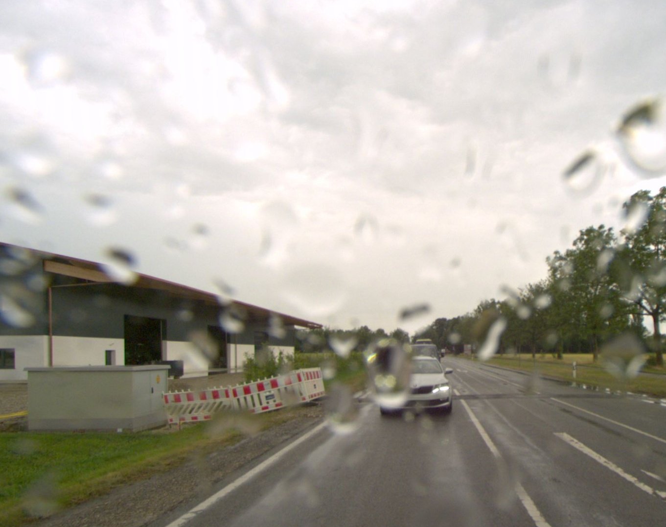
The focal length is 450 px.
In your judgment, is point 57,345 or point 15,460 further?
point 57,345

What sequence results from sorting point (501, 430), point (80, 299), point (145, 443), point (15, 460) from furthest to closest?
point (80, 299), point (145, 443), point (15, 460), point (501, 430)

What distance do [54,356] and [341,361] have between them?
19.0 meters

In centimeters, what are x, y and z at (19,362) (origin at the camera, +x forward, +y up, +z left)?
(3200, -658, 1875)

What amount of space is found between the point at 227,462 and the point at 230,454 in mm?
680

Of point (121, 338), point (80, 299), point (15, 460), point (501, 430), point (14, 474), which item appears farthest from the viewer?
point (121, 338)

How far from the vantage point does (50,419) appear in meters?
15.1

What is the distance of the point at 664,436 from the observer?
6.72 meters

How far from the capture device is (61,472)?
354 inches

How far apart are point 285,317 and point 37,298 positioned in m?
35.1

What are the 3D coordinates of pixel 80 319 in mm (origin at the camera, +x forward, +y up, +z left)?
(35129, -4280, 16601)

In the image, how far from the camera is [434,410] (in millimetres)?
9677

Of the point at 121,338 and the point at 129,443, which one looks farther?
the point at 121,338

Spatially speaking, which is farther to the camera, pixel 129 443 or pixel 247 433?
pixel 129 443

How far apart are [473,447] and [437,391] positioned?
3296 millimetres

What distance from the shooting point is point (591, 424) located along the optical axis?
8.13 meters

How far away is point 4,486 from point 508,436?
8867 mm

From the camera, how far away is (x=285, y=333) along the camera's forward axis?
7931cm

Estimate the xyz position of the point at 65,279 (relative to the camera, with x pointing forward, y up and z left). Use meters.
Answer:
(34.43, -1.58, 16.87)

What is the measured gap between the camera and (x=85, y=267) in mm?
32680

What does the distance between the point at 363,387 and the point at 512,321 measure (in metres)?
54.2

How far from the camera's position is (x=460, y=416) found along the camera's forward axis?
1011 cm

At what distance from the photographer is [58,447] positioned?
37.5 ft
